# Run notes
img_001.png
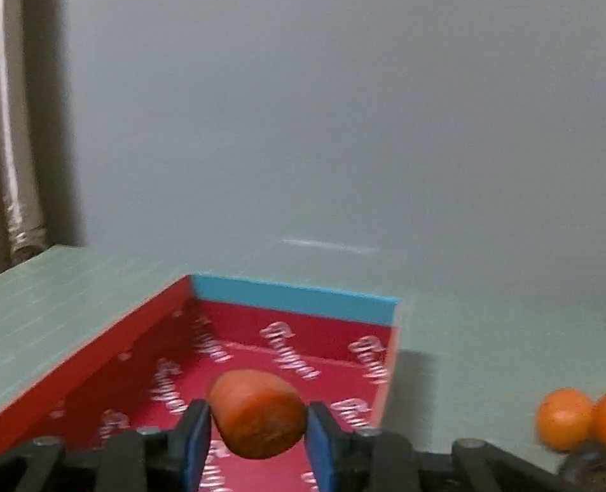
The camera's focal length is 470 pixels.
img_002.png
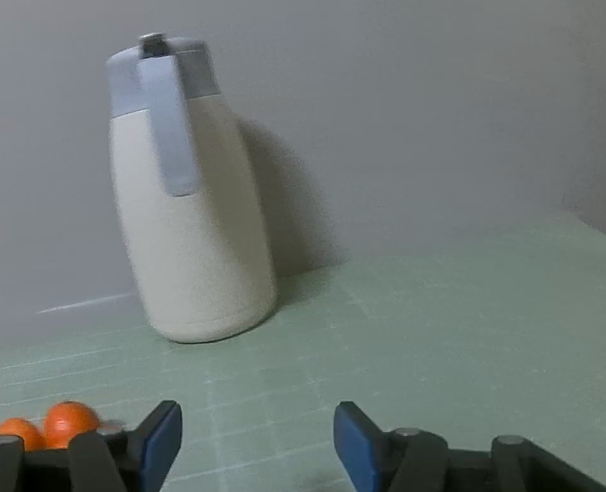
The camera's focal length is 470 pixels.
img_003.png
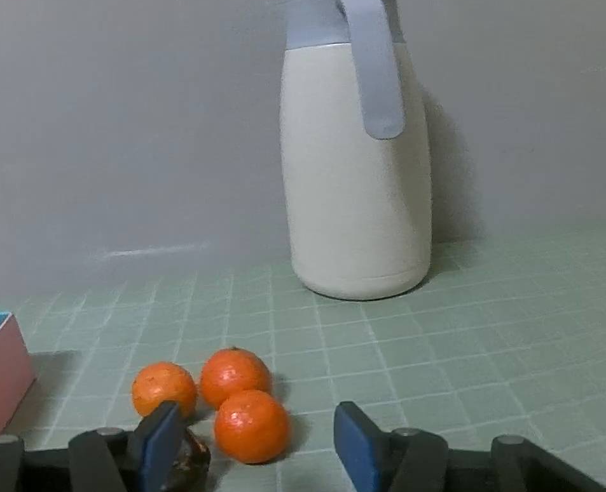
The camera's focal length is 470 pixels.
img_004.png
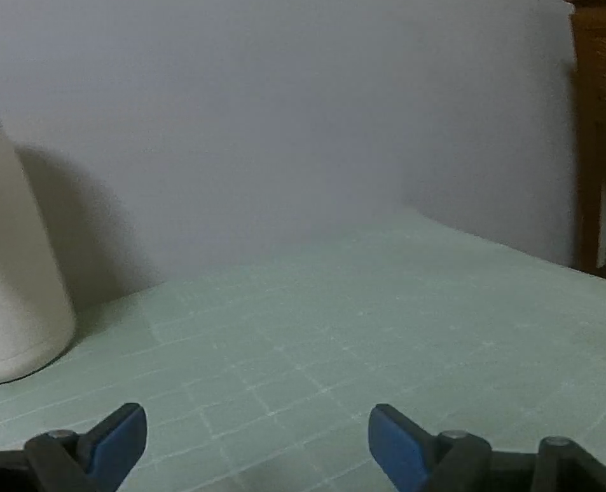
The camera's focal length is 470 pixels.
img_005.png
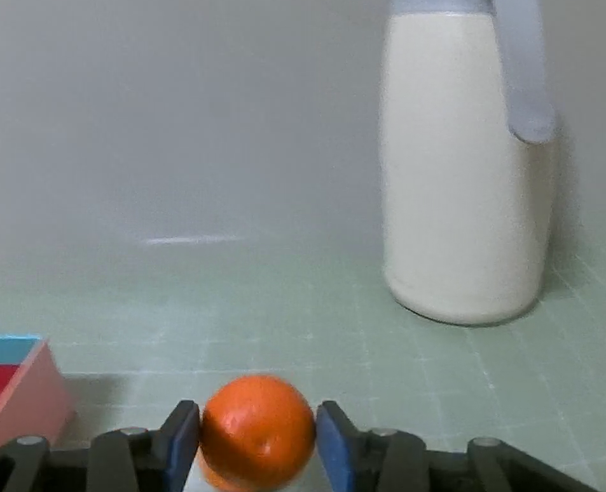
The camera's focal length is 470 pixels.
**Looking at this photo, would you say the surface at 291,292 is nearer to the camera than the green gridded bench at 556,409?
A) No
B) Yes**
A)

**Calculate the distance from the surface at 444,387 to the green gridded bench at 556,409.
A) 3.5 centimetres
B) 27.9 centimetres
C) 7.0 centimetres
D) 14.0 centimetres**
C)

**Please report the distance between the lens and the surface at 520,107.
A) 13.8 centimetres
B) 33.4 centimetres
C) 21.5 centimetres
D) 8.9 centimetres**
C)

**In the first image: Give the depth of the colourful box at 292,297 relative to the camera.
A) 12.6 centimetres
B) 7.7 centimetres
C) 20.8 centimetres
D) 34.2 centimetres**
D)

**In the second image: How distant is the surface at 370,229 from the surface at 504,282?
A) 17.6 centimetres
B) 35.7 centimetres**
A)

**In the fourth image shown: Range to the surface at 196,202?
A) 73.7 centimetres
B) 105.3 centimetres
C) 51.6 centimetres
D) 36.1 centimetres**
C)

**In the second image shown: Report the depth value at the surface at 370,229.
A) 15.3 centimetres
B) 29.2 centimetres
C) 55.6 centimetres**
C)

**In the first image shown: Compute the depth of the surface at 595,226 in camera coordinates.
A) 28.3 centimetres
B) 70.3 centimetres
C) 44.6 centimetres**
C)

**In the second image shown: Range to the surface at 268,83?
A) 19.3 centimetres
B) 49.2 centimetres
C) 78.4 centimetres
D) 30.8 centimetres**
B)

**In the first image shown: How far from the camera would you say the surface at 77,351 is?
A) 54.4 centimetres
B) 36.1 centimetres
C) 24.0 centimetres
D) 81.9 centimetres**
C)

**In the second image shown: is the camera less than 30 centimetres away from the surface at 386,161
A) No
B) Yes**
A)

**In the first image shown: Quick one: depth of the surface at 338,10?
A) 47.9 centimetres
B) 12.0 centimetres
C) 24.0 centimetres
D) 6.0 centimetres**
A)

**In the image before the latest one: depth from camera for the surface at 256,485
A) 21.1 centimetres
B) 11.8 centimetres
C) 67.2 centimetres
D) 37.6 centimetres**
A)

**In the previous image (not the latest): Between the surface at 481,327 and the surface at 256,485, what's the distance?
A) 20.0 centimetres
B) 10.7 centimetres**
A)

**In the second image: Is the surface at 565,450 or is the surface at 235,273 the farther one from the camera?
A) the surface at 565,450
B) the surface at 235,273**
B)

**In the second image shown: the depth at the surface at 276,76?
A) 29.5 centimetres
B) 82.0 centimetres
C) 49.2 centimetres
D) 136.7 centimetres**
C)

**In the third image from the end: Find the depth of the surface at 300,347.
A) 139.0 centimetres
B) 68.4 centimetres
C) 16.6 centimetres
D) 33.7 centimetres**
D)

